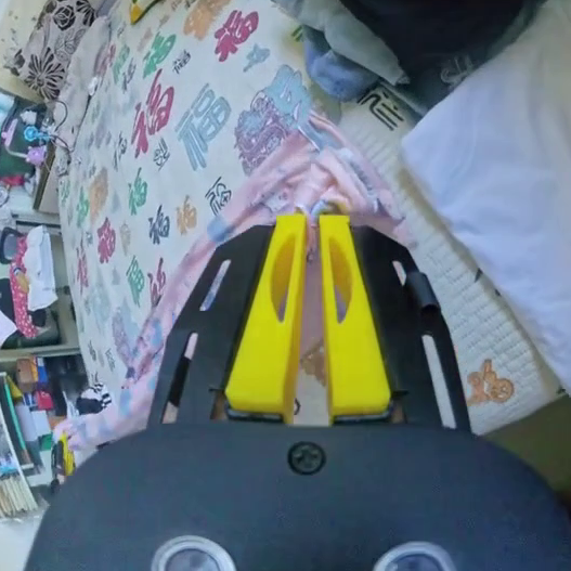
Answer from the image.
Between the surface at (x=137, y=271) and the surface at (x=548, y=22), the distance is 79cm.
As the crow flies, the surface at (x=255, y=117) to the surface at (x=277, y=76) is 7cm.
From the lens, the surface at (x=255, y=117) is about 41cm away.
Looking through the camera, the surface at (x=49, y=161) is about 137cm away.
